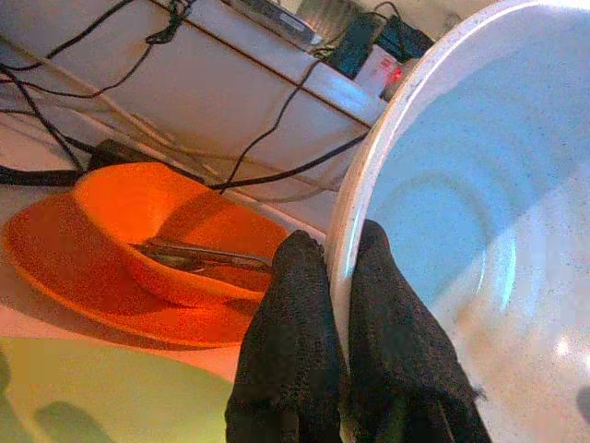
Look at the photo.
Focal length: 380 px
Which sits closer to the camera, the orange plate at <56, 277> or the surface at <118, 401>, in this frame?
surface at <118, 401>
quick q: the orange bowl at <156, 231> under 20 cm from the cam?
No.
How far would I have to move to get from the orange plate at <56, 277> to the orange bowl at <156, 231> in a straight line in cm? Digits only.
11.5
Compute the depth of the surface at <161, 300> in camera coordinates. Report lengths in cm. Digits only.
28.4
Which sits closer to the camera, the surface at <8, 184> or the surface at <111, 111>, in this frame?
surface at <8, 184>
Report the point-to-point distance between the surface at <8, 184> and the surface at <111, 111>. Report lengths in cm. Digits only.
16.4
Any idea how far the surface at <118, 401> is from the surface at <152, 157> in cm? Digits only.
33.5
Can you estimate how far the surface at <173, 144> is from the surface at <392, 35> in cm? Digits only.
32.4
